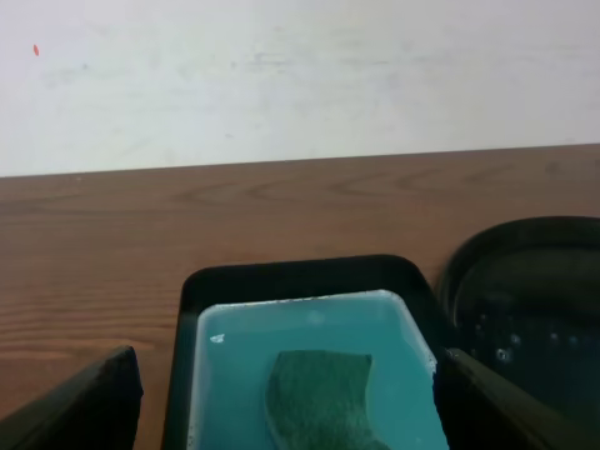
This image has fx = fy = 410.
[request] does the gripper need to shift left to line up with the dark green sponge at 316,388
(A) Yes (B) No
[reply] B
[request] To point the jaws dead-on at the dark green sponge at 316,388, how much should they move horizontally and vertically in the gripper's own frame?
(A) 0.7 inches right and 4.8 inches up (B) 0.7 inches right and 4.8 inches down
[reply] B
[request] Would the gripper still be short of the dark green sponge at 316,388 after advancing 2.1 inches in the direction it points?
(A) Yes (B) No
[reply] A
